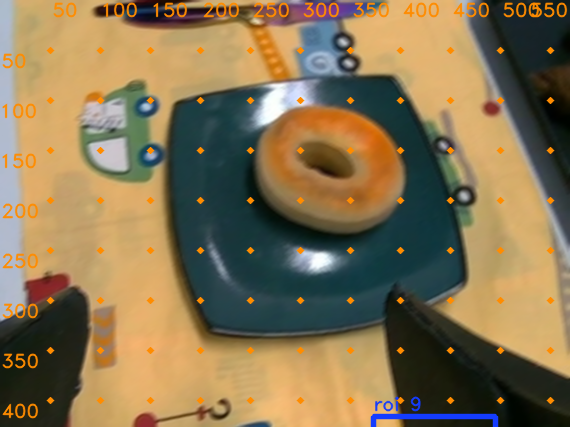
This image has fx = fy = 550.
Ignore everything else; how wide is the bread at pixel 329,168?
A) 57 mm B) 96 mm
B
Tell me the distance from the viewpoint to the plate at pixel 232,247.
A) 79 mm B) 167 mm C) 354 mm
C
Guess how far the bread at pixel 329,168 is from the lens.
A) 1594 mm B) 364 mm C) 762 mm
B
